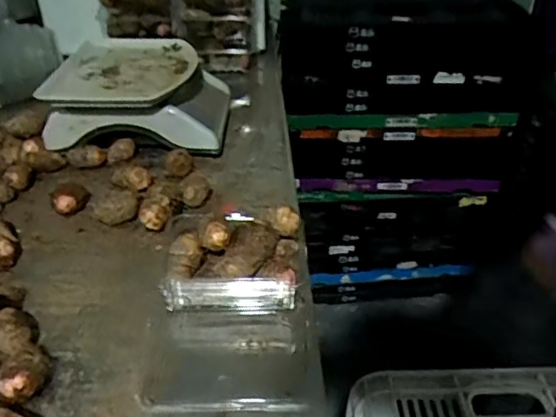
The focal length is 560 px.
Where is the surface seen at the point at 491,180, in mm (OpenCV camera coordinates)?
(599, -78, 1572)

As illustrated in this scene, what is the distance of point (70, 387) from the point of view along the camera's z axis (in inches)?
22.16

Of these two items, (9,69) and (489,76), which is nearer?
(9,69)

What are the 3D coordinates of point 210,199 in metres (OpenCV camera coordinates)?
(-0.100, -0.014, 0.830)

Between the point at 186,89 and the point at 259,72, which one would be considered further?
the point at 259,72

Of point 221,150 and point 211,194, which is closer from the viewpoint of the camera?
point 211,194

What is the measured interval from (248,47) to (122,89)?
399mm

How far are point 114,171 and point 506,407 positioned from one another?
26.36 inches

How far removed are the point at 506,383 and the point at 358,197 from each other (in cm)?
81.3

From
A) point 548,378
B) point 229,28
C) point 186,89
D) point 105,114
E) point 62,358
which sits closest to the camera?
point 62,358

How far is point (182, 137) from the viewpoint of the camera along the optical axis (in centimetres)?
90.2

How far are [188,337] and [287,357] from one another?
0.110 meters

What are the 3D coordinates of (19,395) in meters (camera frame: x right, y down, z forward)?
(-0.245, 0.177, 0.531)

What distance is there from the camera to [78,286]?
68.3 cm

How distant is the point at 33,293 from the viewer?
67.5 centimetres

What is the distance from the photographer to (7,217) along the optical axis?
80.5 centimetres

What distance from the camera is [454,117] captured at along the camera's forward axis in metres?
1.453

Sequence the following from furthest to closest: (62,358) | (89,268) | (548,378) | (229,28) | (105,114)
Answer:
1. (229,28)
2. (105,114)
3. (548,378)
4. (89,268)
5. (62,358)

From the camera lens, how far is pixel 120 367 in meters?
0.582

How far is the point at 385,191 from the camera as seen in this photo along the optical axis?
1.568m

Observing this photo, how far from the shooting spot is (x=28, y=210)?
82.4cm

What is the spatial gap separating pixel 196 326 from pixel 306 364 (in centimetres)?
12.8

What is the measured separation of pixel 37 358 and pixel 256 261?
24.3cm
